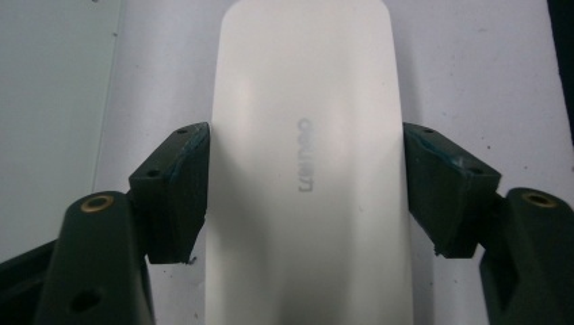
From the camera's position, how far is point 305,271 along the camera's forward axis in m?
0.083

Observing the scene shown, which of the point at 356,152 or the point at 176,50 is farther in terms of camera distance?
the point at 176,50

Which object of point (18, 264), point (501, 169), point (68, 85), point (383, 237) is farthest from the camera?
point (68, 85)

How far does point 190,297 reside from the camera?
0.117m

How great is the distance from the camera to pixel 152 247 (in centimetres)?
7.7

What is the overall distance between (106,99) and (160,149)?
81 millimetres

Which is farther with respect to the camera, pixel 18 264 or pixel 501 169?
pixel 501 169

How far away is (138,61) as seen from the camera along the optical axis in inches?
5.69

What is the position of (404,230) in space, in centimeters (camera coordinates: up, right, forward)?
(-2.0, 3.4, 8.4)

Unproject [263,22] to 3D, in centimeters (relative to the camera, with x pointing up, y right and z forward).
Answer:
(4.7, -0.8, 9.8)

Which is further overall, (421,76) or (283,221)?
(421,76)

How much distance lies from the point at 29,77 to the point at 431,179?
0.153 m

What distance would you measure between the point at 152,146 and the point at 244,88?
6.3 centimetres

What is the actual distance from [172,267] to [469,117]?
0.131m

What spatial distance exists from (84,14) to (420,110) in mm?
157

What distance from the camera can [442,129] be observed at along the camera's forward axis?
0.111 m

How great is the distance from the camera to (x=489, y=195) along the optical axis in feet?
0.233

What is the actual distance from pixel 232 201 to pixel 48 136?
9.1 centimetres

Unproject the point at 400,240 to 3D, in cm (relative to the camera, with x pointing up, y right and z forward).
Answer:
(-2.2, 3.3, 8.3)

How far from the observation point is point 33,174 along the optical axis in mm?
116

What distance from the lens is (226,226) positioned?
0.089m

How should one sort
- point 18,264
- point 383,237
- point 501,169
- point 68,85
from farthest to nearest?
point 68,85 > point 501,169 > point 383,237 > point 18,264

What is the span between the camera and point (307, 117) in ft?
0.303
